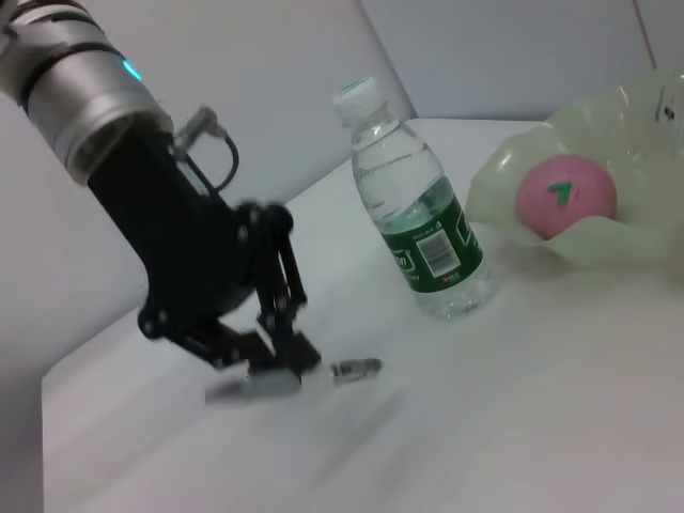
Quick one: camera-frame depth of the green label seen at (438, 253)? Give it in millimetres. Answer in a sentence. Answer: Seen from the camera, the green label seen at (438, 253) lies at a depth of 437 millimetres.
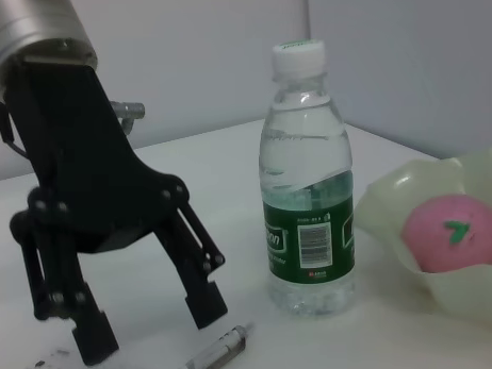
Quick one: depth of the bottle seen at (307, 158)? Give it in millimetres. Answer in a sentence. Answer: Seen from the camera, the bottle seen at (307, 158) lies at a depth of 390 millimetres.
